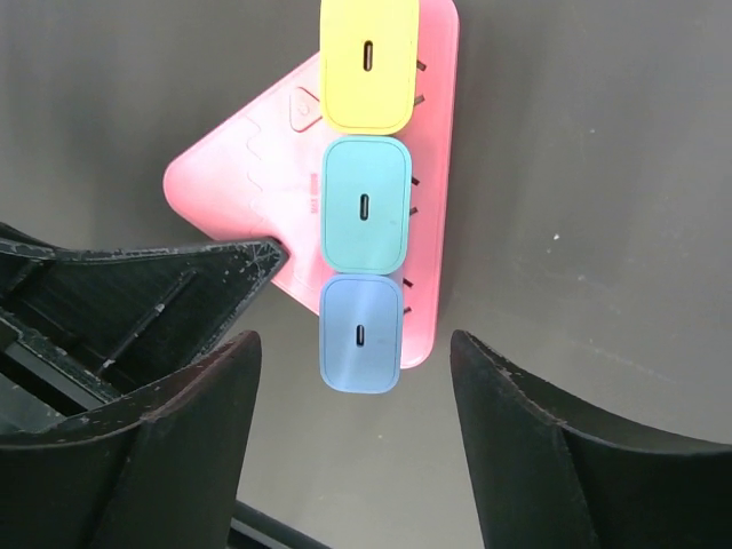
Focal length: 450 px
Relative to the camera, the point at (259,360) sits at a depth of 0.147 metres.
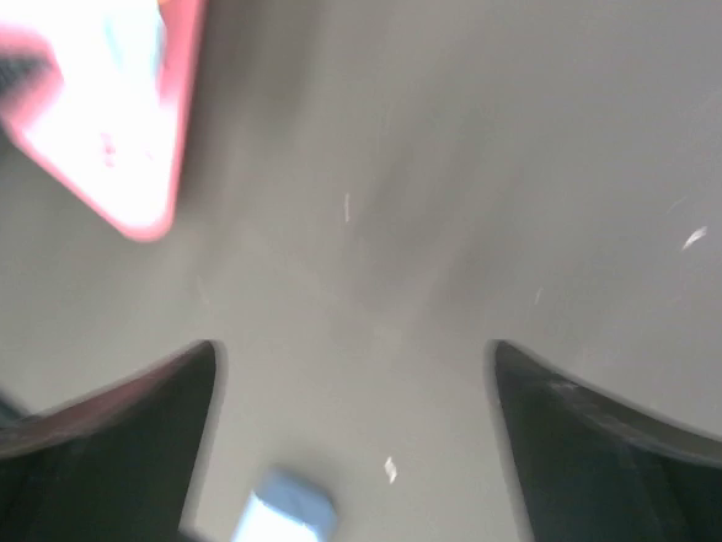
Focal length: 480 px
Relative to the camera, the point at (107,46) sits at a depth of 0.174 metres.
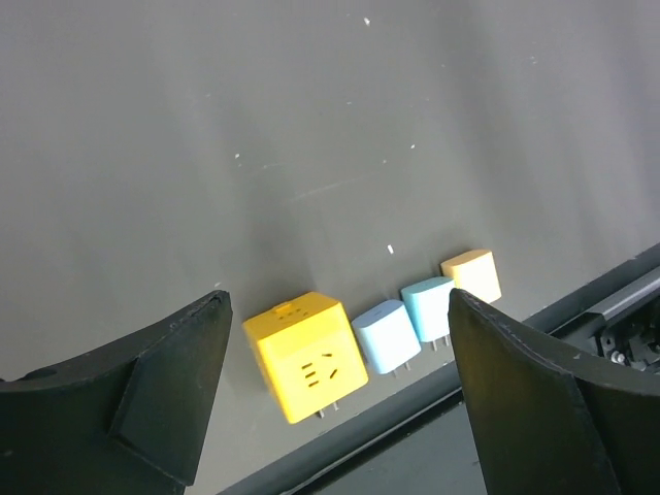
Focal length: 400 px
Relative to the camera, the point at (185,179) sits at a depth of 0.277 metres.
